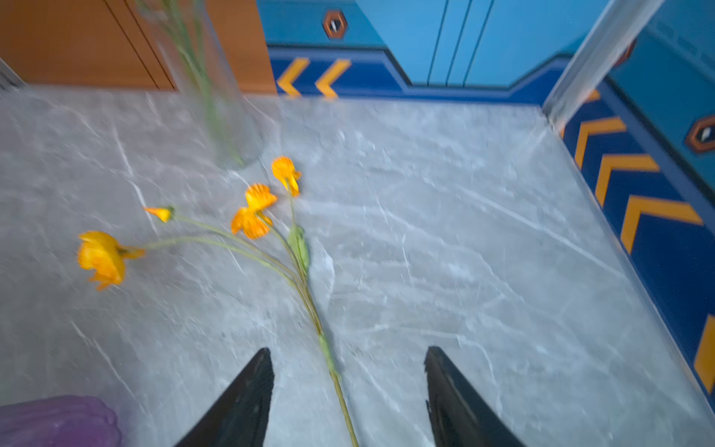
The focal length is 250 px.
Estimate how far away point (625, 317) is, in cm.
28.8
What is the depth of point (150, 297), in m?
0.302
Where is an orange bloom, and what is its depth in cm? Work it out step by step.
Location: (286, 174)
Opposite edges: (275, 159), (297, 184)
Apparent size = sqrt((297 - 275)**2 + (184 - 159)**2) = 33 px
Physical size ~ 4.6 cm
Distance from the camera = focal length * physical size / apparent size = 250 * 4.6 / 33 = 34.8 cm
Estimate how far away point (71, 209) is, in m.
0.370
